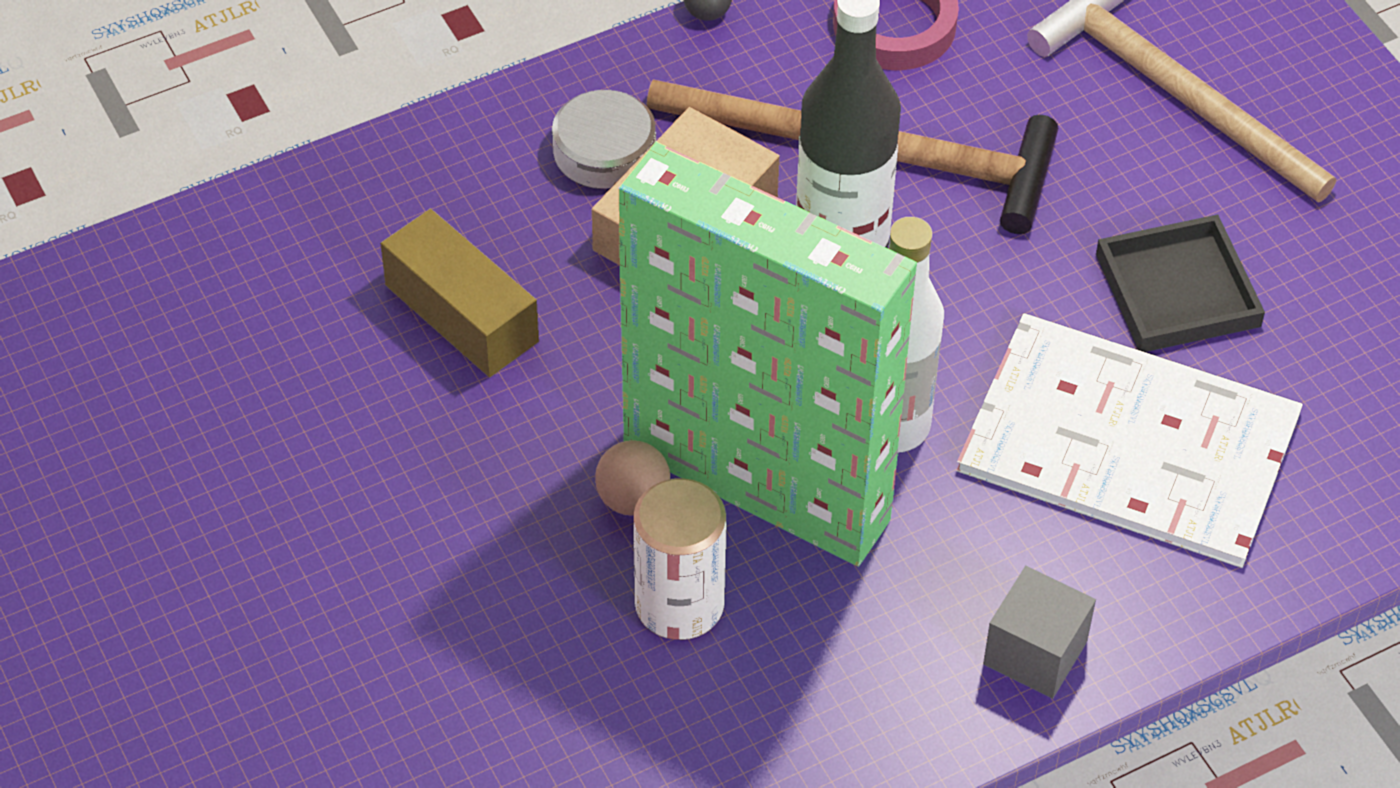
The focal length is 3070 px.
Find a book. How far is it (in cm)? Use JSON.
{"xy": [1131, 439], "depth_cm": 236.6}
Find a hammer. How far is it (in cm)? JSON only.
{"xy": [911, 146], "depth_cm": 252.7}
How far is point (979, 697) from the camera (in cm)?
224.3
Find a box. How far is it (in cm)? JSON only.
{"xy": [460, 292], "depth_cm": 239.2}
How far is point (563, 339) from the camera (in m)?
2.435
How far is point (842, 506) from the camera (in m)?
2.260
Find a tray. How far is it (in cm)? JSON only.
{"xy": [1179, 283], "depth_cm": 247.0}
